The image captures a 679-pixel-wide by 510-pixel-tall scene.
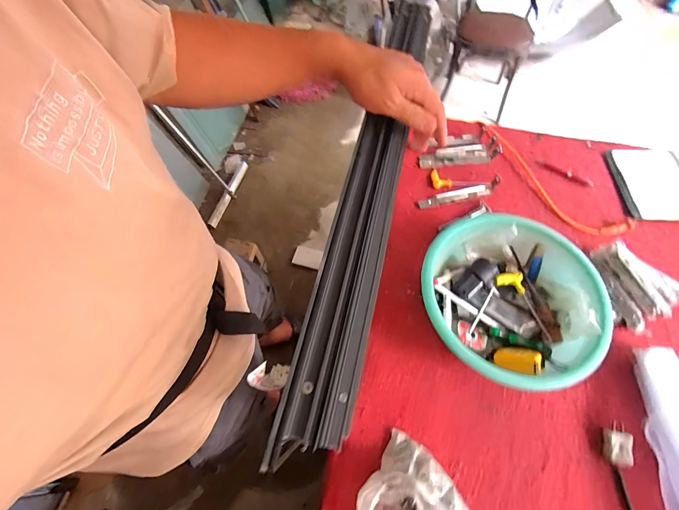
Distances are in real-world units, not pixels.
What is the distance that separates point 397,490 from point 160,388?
373mm

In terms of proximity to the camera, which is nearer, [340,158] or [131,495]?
[131,495]

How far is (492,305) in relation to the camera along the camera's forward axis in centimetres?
62.6

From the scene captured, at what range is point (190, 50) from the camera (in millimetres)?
368

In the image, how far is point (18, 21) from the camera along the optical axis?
7.79 inches

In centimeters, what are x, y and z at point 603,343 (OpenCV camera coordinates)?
(41.6, 14.0, 50.6)

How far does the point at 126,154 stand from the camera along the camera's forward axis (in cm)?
27.9

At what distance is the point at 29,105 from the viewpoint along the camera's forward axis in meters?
0.201

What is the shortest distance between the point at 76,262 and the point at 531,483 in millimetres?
694

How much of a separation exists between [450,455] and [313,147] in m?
1.868

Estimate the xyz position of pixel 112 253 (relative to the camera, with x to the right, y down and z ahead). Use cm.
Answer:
(-18.2, -0.1, 25.8)

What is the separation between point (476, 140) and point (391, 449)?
2.501ft

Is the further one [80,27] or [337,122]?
[337,122]

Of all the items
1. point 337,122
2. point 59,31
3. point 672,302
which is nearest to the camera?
point 59,31

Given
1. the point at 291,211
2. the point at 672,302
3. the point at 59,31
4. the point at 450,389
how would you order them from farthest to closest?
the point at 291,211 → the point at 672,302 → the point at 450,389 → the point at 59,31

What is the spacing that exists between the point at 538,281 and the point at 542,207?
0.673ft

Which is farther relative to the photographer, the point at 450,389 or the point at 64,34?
the point at 450,389

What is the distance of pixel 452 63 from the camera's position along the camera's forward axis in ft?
7.229

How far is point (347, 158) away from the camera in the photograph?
1933 millimetres

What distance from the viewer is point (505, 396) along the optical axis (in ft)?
1.846

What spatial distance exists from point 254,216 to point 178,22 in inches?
59.06

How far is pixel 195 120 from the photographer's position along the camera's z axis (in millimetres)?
1993

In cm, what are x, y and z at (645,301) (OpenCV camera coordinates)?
(61.9, 9.4, 64.9)
